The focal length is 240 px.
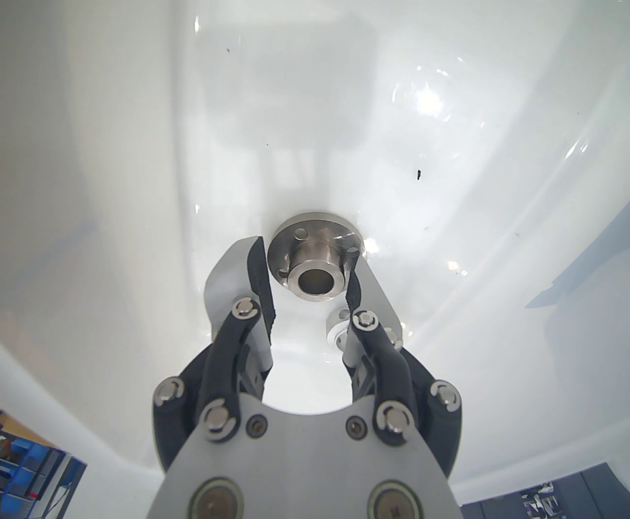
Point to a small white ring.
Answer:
[337,331]

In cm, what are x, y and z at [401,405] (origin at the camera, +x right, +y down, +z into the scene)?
(2.6, 3.9, 6.2)

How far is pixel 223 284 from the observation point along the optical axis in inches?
3.77

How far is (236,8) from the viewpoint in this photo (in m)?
0.075

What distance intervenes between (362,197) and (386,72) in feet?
0.168

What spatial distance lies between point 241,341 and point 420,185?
4.15 inches

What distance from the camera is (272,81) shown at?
0.089 metres

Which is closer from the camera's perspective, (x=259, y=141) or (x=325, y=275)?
(x=259, y=141)

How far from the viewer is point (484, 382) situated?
245mm

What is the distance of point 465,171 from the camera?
10.8 centimetres

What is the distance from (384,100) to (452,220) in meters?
0.071

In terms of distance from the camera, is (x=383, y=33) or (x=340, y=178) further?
(x=340, y=178)

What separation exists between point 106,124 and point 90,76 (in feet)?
0.062

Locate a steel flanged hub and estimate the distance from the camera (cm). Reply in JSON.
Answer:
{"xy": [316, 261], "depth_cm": 11.4}

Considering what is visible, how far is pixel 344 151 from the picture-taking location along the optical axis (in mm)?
104

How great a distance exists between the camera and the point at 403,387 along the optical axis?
6.8 cm

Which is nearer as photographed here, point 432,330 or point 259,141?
point 259,141

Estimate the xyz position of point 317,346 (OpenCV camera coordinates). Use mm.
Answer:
(9, 72, 199)

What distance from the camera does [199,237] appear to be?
0.441ft
